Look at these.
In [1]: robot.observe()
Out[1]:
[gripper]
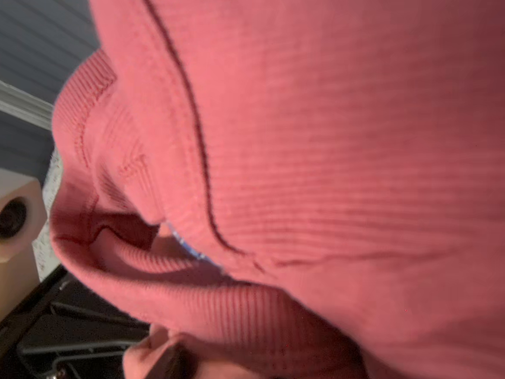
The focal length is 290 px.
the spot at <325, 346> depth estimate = 0.066 meters.
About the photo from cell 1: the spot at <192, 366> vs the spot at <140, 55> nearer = The spot at <140, 55>.
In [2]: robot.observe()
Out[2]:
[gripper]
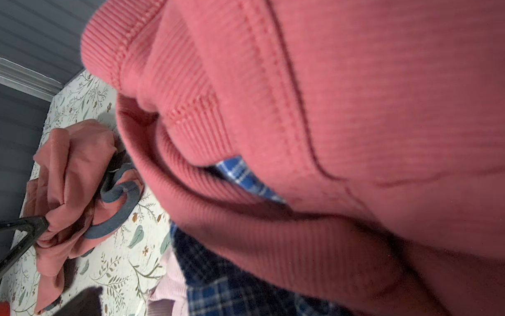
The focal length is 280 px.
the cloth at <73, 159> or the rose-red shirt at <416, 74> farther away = The cloth.
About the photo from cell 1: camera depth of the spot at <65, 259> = 0.103 meters.
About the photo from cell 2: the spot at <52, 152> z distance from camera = 0.355 meters.
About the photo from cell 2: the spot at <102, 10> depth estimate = 0.089 meters.
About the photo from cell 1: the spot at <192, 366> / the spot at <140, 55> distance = 0.078 meters.
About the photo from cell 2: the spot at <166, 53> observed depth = 0.074 meters.
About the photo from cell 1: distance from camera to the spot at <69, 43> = 0.562 meters.
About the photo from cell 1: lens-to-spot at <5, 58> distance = 0.614 meters.
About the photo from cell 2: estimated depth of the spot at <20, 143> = 0.718 meters.
